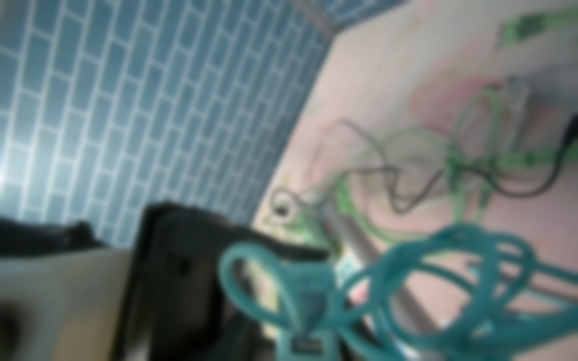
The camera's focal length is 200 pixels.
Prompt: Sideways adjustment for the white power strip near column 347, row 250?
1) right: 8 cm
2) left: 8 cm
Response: 1) right: 8 cm

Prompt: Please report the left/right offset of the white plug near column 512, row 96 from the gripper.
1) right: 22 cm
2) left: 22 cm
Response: 1) right: 22 cm

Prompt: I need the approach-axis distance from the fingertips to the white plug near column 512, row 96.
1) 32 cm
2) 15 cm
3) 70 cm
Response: 2) 15 cm

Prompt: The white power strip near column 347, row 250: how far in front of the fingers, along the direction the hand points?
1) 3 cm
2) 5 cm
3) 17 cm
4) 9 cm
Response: 3) 17 cm

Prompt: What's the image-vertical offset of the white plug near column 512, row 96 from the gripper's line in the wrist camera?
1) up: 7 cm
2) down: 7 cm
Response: 1) up: 7 cm

